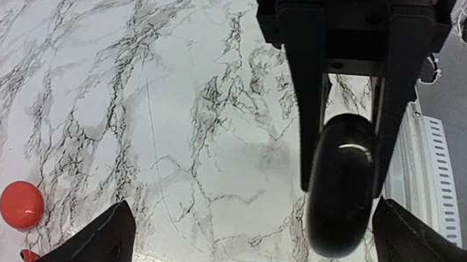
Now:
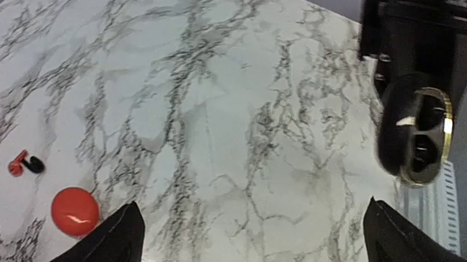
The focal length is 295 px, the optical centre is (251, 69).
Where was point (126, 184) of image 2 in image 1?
[70, 174]
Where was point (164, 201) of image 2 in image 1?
[105, 188]
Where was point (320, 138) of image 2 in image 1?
[276, 108]
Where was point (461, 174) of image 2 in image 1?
[452, 131]
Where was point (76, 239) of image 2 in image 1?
[23, 232]
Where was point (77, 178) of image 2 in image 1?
[25, 174]
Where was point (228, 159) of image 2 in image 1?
[171, 139]
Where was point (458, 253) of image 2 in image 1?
[457, 221]
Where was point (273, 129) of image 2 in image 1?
[221, 103]
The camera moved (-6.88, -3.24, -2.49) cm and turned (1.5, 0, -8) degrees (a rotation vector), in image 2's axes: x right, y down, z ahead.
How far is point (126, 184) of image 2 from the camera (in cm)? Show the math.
Match in image 1: (70, 174)
Lens distortion: too large to triangulate
Depth by eye: about 27.0 cm
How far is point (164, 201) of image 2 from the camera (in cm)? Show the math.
Match in image 1: (105, 188)
Lens distortion: too large to triangulate
Depth by eye: about 27.0 cm
